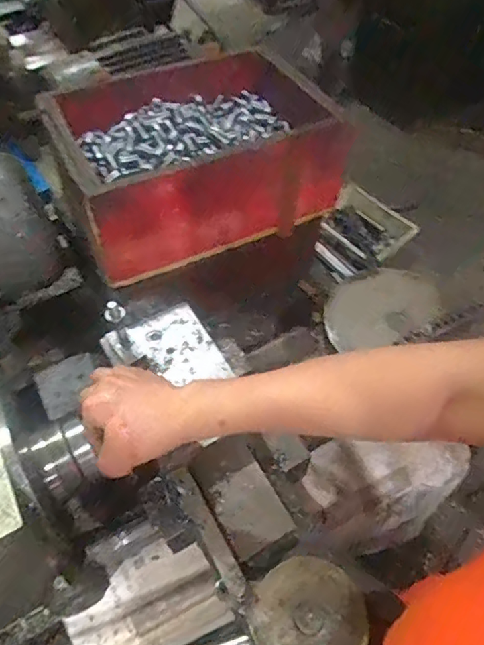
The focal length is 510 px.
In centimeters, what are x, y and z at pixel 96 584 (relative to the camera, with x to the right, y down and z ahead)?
(-14.8, 26.7, 52.4)

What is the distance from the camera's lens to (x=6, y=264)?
0.68 m

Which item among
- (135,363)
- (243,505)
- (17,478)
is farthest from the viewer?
(135,363)

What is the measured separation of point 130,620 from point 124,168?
21.68 inches

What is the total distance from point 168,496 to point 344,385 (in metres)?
0.26

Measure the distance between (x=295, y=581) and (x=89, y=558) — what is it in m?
0.22

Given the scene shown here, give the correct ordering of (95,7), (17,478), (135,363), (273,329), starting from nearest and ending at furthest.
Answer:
(17,478) → (135,363) → (273,329) → (95,7)

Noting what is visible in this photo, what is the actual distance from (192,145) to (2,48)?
58.7 centimetres

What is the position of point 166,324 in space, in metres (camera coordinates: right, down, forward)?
(-0.090, 0.002, 0.615)

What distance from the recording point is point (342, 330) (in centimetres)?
66.4

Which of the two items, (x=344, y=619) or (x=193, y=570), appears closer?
(x=344, y=619)

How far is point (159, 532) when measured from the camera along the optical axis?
1.756 feet

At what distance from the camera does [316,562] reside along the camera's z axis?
1.563 ft

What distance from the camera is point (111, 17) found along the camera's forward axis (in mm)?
1085

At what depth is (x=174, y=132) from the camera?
699 millimetres

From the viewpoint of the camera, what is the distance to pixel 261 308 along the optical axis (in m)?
0.86

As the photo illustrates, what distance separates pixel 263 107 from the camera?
765mm

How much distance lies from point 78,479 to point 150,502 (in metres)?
0.11

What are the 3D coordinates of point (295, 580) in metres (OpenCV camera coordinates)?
(0.049, 0.237, 0.472)

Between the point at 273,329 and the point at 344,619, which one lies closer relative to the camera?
the point at 344,619

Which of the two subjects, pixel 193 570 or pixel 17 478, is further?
pixel 193 570

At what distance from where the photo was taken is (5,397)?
2.283 feet

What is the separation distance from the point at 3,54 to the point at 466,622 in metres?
1.18
